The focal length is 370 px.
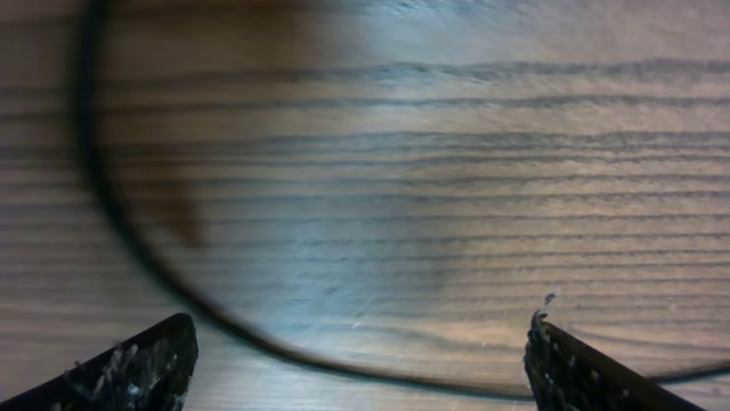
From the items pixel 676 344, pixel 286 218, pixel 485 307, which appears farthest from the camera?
pixel 676 344

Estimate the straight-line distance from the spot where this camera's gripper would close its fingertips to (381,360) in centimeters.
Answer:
5.6

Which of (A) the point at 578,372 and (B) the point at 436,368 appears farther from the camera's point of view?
(B) the point at 436,368

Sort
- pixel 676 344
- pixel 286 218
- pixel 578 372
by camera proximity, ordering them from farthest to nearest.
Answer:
1. pixel 676 344
2. pixel 286 218
3. pixel 578 372

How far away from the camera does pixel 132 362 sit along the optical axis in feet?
0.23

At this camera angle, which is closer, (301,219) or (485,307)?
(301,219)

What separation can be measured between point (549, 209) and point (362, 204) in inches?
2.49

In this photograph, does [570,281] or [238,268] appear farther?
[570,281]

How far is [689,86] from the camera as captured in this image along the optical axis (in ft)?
0.36

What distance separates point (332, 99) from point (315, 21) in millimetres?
19

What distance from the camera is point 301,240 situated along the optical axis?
0.376ft

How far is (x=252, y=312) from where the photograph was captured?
4.89 inches

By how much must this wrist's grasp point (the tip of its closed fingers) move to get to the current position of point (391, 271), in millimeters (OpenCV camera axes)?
(9, -12, 30)

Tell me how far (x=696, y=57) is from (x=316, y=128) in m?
0.11

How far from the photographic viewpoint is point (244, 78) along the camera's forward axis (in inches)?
3.58

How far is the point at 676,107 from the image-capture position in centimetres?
11.3

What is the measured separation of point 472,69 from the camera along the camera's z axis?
0.10m

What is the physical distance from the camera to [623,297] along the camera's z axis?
149mm

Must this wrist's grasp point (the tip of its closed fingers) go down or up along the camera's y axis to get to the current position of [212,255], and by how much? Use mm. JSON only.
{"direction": "up", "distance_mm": 19}

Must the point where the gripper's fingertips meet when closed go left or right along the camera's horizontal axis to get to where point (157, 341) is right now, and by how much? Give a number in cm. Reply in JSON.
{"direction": "left", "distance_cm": 4.3}

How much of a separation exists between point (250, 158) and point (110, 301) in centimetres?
6.6

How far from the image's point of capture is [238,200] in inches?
4.15

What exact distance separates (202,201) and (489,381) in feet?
0.46

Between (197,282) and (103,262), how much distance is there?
2.7 cm

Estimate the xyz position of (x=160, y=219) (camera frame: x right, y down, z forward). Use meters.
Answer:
(-0.058, 0.004, 0.104)

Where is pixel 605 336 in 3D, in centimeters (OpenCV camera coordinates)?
(10.3, 5.6, 15.9)

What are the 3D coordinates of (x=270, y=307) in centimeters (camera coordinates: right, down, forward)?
(-3.2, 3.4, 12.5)
